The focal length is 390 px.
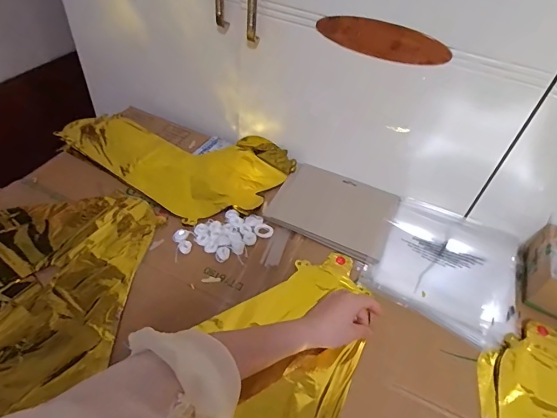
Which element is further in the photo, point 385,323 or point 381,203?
point 381,203

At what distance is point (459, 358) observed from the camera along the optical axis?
0.530 metres

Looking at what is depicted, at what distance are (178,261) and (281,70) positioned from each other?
1.221 ft

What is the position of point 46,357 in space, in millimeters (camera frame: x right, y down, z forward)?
(-285, 182, 479)

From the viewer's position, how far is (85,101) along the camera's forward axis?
3.385 feet

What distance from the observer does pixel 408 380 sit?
50.6cm

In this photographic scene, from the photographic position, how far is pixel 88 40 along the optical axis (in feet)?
3.134

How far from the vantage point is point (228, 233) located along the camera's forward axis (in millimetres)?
627

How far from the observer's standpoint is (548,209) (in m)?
0.624

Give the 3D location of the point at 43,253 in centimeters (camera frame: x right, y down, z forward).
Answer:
(-34.4, 6.5, 57.0)

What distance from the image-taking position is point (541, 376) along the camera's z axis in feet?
1.697

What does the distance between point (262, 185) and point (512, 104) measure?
41.3 cm

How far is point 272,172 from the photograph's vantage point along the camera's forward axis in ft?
2.458

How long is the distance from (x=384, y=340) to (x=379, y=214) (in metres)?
0.237

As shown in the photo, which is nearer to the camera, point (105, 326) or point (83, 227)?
point (105, 326)

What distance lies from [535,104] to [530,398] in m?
0.390

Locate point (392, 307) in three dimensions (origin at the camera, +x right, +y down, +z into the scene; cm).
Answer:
(16.5, 14.2, 56.5)

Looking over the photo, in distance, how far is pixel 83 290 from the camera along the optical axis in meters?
0.540

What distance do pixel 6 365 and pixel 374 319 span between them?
469 millimetres

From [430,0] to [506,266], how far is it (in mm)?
446

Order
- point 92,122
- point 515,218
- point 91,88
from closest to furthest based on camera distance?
point 515,218
point 92,122
point 91,88

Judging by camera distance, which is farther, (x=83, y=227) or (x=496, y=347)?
(x=83, y=227)

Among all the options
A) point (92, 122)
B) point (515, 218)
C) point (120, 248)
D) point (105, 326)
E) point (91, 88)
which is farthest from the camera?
point (91, 88)
